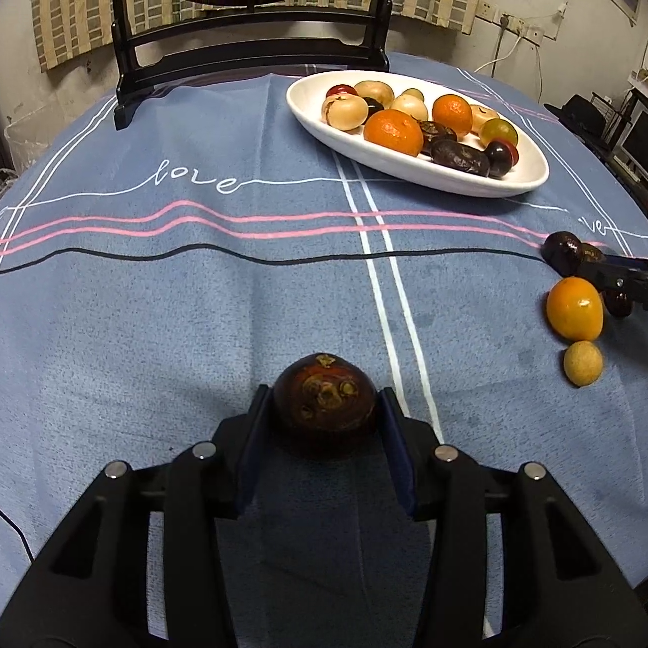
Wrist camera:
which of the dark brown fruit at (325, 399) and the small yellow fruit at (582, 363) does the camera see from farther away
The small yellow fruit
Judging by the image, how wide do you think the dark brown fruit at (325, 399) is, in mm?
36 mm
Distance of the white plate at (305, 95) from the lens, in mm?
239 mm
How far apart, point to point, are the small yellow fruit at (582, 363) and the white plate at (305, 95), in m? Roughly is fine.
0.31 m
